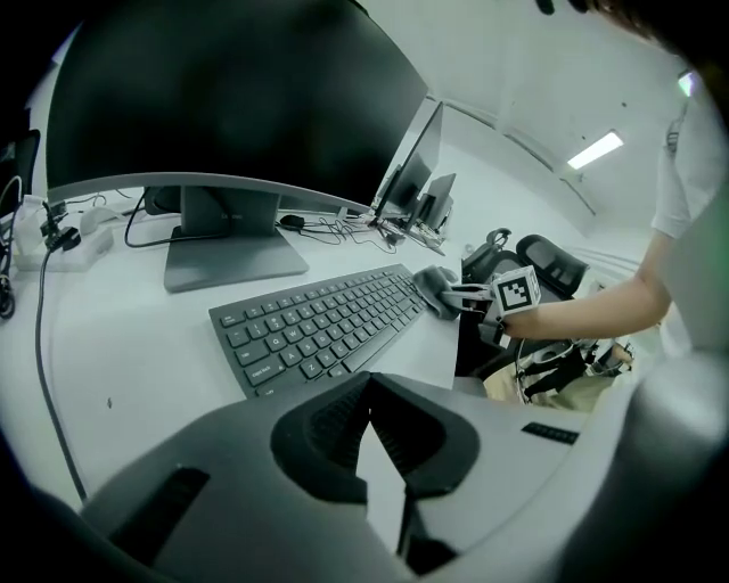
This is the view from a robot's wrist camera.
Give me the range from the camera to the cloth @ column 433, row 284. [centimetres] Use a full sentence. From the lens, the cloth @ column 433, row 284 is about 37.4 centimetres away.
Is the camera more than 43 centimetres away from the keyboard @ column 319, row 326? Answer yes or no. no
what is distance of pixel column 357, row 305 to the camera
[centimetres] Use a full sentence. Relative to the camera, pixel column 357, row 305 sits at a depth of 24.1 centimetres.
